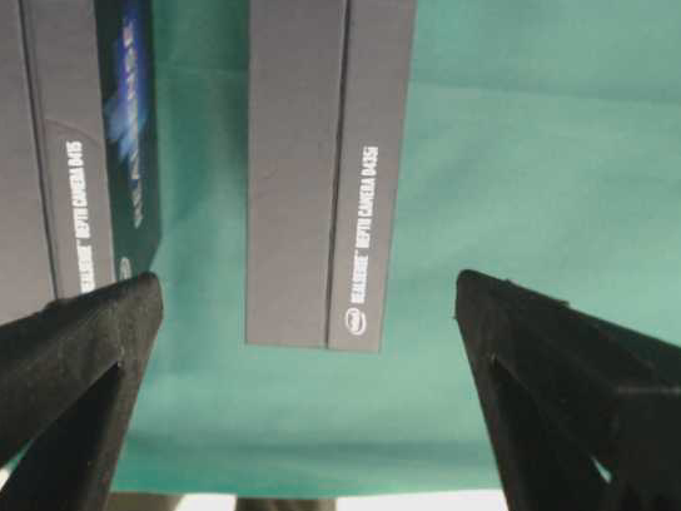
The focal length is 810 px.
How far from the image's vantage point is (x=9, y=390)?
94 millimetres

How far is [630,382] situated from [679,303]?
1.108 feet

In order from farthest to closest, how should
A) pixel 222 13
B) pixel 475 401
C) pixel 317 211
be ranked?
pixel 475 401
pixel 222 13
pixel 317 211

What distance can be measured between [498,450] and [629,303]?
0.30 metres

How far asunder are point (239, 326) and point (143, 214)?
93 millimetres

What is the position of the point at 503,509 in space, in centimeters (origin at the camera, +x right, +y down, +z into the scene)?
(9.3, 14.5, 46.7)

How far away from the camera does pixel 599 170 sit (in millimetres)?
376

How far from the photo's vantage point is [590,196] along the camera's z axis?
1.253ft

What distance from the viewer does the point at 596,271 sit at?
40.0 centimetres

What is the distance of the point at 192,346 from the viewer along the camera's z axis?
16.54 inches

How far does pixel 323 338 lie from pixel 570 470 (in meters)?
0.19

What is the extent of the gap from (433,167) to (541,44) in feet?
0.23

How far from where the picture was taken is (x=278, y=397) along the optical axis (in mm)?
436

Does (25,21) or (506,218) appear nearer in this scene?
(25,21)

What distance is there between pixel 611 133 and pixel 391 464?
0.695ft

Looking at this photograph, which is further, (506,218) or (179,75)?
(506,218)

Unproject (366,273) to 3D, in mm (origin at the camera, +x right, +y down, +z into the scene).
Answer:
(9, 7, 297)

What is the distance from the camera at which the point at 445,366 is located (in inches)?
16.78

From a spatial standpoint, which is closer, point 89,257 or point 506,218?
point 89,257

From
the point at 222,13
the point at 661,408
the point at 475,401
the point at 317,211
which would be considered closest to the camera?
the point at 661,408

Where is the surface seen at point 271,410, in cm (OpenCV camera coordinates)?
(-3.8, 8.4, 43.9)

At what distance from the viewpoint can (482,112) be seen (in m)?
0.36

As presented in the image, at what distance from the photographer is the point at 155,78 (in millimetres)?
356
